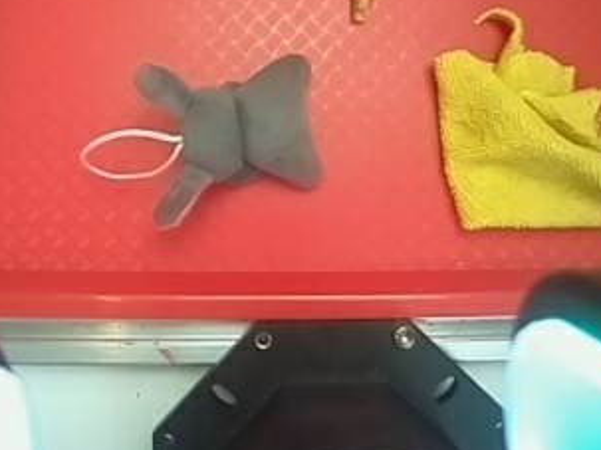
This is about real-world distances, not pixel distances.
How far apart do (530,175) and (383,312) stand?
3.51 inches

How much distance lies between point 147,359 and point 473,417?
0.147 meters

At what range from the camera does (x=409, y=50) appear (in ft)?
0.975

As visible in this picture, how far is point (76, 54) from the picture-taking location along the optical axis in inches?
11.55

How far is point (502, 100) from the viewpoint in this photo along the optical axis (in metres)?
0.280

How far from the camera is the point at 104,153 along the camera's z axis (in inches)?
11.67

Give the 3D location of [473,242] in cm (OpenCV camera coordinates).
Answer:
(7.9, 0.8, 30.3)

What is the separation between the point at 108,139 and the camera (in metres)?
0.296

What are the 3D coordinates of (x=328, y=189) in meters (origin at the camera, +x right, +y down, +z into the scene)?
(0.013, -0.016, 0.299)

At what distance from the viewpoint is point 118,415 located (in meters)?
0.310

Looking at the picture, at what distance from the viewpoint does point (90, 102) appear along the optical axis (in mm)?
295

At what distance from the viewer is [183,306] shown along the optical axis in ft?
0.938

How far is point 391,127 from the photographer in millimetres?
299

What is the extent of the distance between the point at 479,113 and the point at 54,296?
20.1 cm

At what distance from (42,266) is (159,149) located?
76 millimetres

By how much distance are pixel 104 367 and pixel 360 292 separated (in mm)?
124

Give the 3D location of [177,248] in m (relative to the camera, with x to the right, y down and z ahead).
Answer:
(-0.056, 0.011, 0.299)

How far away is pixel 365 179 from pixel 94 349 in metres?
0.148
